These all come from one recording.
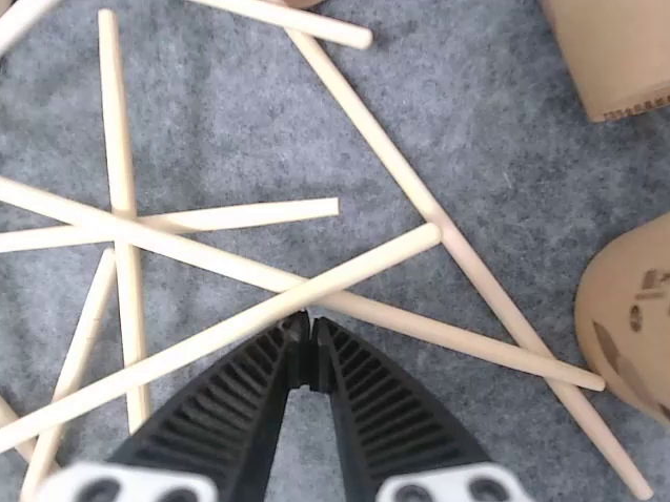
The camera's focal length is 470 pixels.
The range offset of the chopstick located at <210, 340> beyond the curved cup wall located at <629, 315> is 0.030 m.
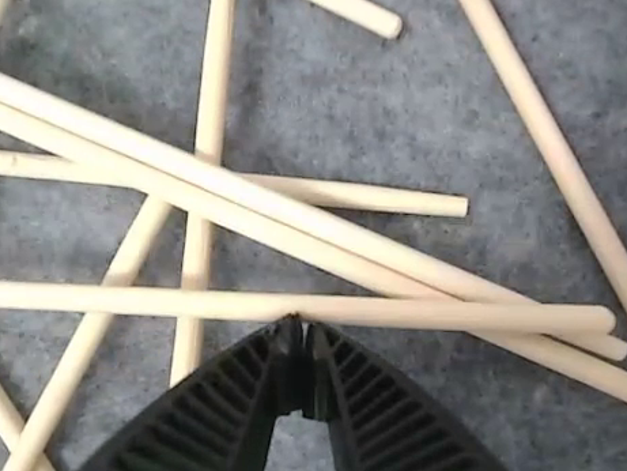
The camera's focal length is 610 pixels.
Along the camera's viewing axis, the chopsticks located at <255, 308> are 0.123 m out.
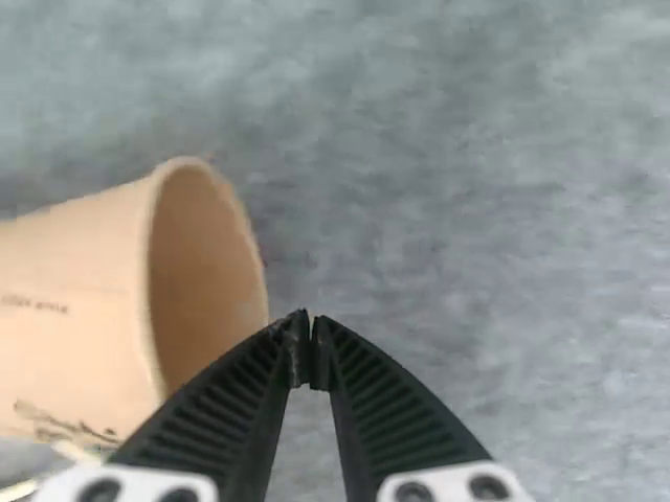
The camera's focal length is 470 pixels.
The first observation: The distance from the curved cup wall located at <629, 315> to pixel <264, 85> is 0.118 m.
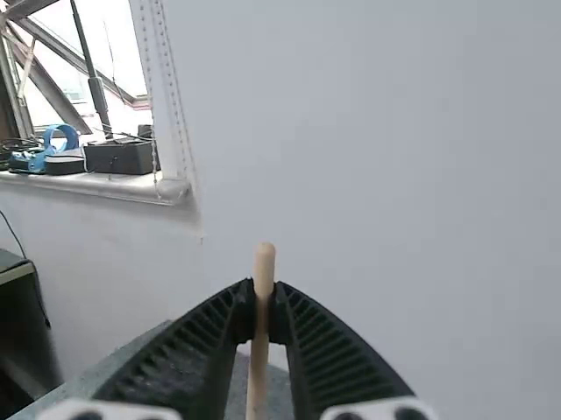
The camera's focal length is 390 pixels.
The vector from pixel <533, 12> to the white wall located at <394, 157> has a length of 0.158 m.
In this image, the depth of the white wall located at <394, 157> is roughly 0.394 m.
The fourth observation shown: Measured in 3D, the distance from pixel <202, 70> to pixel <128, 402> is 0.488 m.
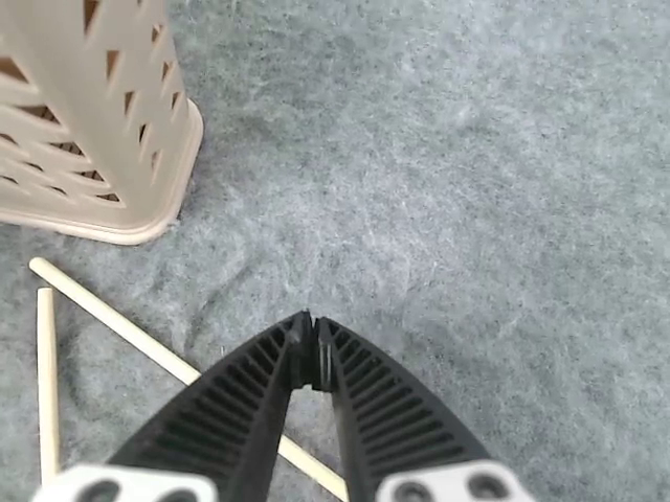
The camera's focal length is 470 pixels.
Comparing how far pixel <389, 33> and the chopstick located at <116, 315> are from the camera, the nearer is the chopstick located at <116, 315>.
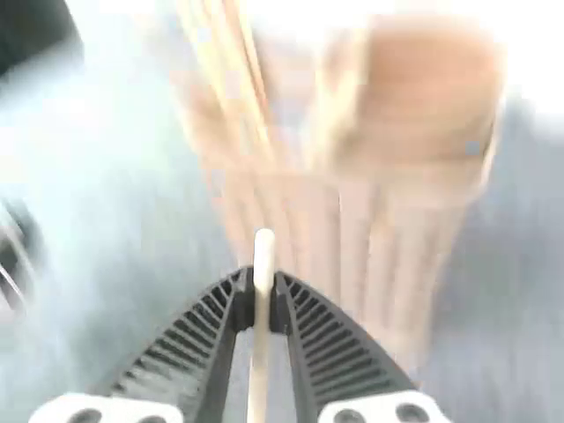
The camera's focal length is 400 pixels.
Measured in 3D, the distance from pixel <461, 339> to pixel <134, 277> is 0.264 m.
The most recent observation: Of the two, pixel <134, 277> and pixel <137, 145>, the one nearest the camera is pixel <134, 277>.
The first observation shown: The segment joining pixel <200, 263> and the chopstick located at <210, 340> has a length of 0.020 m.
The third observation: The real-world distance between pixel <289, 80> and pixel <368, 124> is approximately 0.029 m.
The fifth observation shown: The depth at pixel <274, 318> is 0.183 m.
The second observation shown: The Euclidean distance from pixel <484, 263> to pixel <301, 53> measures 0.066 m.
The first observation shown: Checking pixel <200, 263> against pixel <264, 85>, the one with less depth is pixel <200, 263>.
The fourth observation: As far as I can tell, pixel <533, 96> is 0.314 m from the camera.
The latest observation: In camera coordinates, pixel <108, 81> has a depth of 0.561 m.
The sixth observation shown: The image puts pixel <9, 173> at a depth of 0.454 m.
